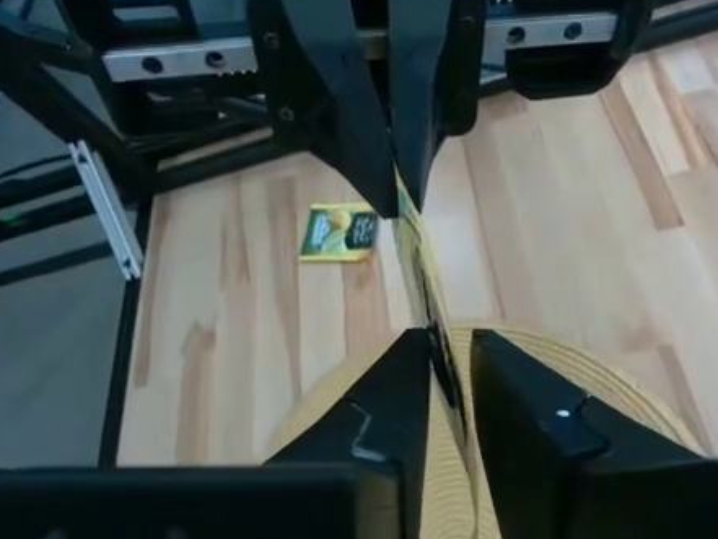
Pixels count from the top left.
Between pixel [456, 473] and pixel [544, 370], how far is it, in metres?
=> 0.343 metres.
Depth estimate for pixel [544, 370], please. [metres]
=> 0.084 metres.
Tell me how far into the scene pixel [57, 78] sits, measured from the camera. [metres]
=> 0.515 metres.
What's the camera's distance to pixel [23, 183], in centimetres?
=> 70.6 centimetres.
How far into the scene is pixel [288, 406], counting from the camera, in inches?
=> 18.6 inches.
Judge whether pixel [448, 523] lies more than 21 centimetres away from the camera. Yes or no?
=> Yes.
